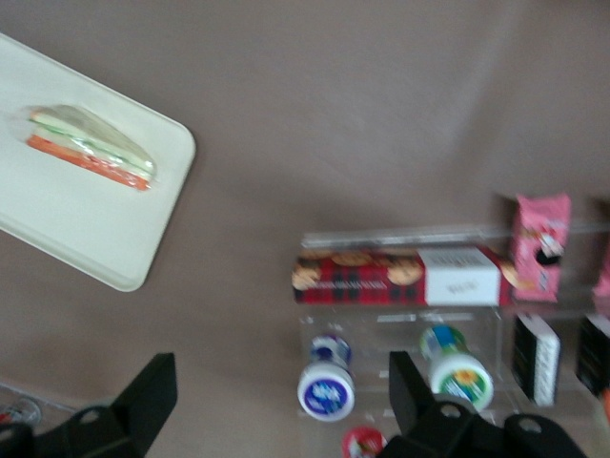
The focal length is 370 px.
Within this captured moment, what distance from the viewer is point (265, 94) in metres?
0.483

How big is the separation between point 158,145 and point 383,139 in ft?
1.008

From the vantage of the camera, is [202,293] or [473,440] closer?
[473,440]

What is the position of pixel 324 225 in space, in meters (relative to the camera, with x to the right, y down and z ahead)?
(0.021, -0.005, 0.506)

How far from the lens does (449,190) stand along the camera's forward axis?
1.573 ft

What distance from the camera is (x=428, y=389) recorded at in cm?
11.0

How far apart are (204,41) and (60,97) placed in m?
0.224

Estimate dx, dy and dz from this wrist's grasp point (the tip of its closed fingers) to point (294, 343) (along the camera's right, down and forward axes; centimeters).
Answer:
(-1.1, 11.5, 38.9)

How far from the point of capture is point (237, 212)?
0.517m

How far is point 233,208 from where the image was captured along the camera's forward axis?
517 mm

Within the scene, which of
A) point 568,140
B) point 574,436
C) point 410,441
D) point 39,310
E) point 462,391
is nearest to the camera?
point 410,441

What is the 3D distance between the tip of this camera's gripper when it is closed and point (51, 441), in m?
0.083

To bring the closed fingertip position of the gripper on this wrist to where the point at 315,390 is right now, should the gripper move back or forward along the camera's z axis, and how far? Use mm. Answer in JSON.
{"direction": "forward", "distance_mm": 211}

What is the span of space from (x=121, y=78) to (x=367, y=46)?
334mm

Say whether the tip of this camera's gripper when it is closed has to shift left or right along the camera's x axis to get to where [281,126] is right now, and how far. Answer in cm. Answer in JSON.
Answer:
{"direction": "left", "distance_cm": 2.7}

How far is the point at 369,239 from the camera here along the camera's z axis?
1.640 ft

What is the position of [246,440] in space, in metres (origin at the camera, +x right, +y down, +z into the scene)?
(-0.101, 0.340, 0.587)

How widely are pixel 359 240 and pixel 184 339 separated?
0.310 m

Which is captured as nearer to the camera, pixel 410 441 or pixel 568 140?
pixel 410 441

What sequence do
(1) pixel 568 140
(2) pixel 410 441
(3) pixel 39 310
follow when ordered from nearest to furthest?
(2) pixel 410 441
(1) pixel 568 140
(3) pixel 39 310

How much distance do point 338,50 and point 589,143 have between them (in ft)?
1.093

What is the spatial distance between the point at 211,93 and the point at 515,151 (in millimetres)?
402

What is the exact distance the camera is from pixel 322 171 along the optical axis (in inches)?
19.41

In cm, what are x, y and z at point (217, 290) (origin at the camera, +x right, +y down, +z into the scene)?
(-13.5, 9.0, 54.3)

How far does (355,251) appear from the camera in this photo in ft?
1.584

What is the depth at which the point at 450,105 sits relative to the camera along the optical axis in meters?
0.460

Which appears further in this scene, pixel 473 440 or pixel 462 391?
pixel 462 391
